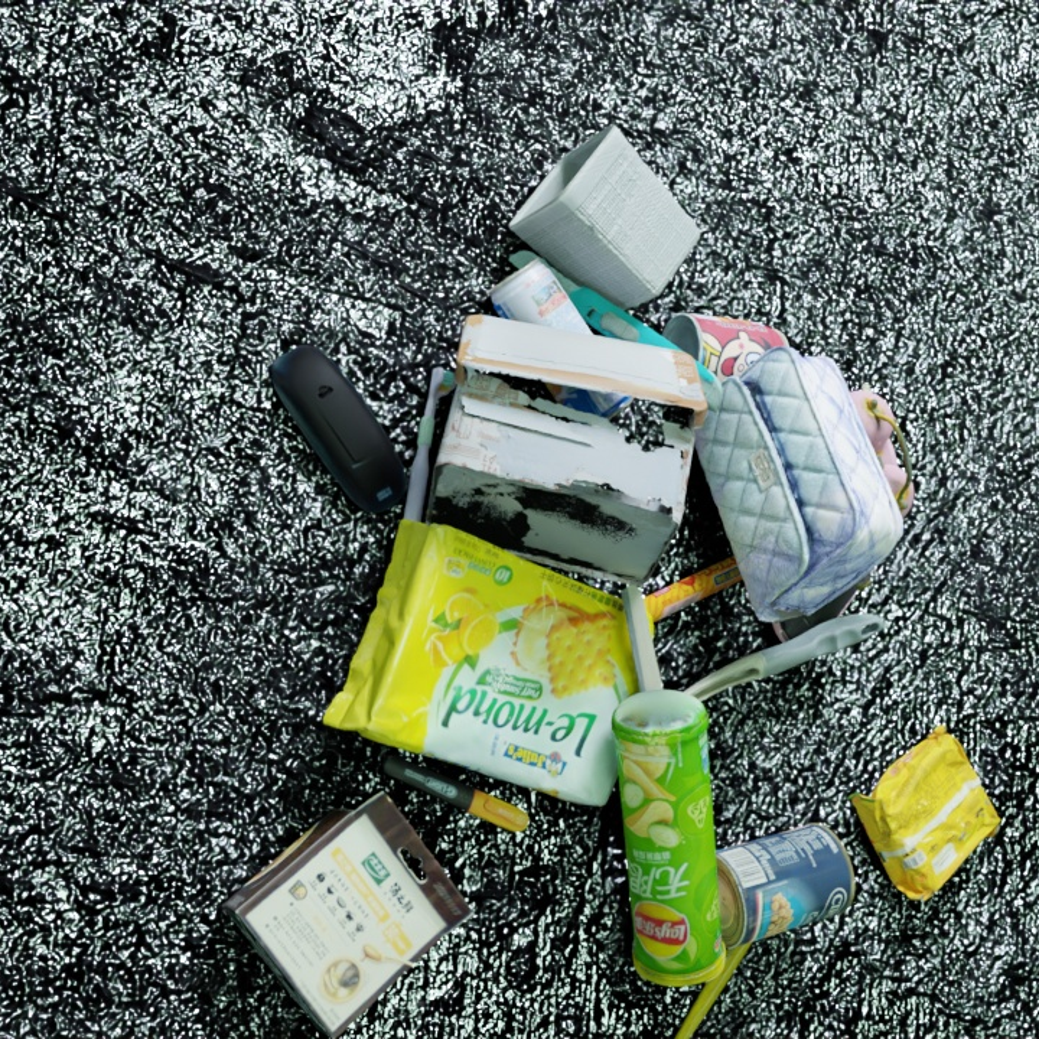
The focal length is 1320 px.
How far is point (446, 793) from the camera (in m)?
0.97
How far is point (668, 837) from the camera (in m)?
0.95
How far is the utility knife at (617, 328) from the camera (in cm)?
105.4
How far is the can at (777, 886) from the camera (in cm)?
106.2
